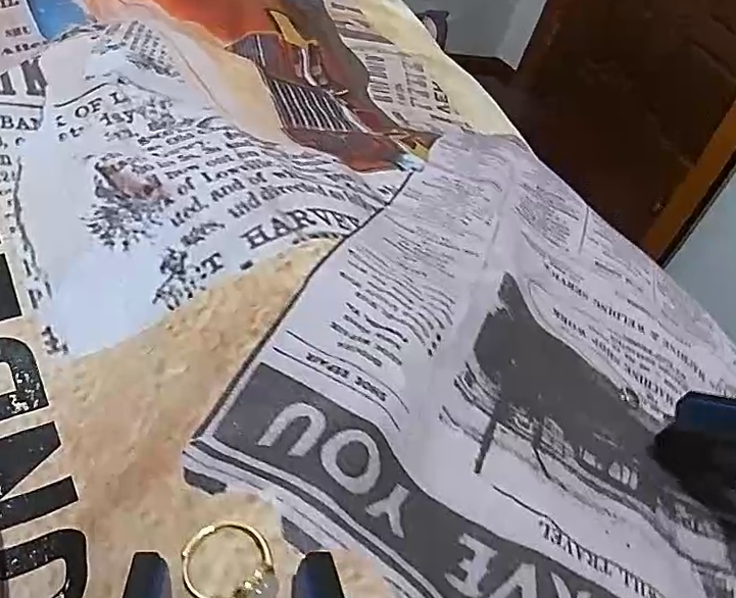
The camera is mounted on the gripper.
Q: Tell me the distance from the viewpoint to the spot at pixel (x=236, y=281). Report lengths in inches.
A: 7
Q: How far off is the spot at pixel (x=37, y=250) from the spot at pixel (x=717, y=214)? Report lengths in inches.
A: 49
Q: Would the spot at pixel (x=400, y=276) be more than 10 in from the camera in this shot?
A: No
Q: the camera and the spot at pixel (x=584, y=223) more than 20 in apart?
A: No
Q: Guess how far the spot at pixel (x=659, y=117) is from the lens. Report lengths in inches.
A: 66
